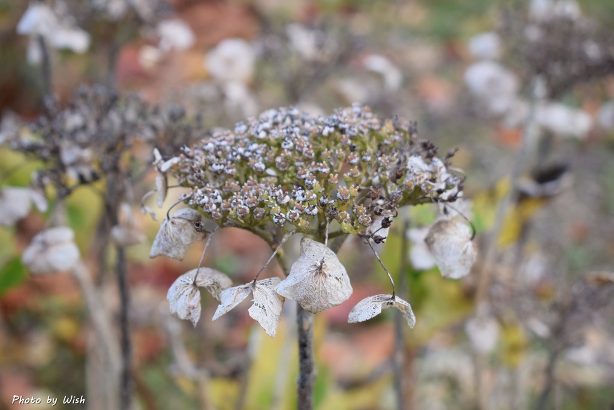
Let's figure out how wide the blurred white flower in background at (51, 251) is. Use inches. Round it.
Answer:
1 in
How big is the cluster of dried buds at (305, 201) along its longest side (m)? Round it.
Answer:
0.11 m
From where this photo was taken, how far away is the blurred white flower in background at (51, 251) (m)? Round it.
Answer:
0.37 m
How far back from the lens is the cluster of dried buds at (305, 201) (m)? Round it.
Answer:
0.28 m
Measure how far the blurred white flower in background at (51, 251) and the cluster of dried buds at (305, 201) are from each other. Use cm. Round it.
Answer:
15 cm
